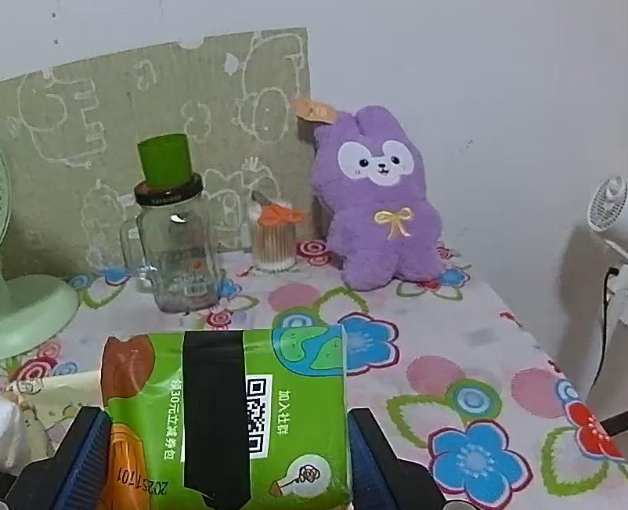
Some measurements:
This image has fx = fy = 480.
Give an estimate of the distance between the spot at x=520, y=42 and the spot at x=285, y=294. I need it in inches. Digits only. 19.2
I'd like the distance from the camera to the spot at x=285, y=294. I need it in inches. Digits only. 20.9
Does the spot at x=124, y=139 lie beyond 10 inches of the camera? yes
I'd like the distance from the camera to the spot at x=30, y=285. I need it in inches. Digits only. 20.9
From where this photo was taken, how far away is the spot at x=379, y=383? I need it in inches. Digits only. 15.6
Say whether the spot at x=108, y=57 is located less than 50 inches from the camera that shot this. yes
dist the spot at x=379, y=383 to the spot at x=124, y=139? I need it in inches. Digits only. 16.3
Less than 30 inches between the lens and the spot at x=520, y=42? yes
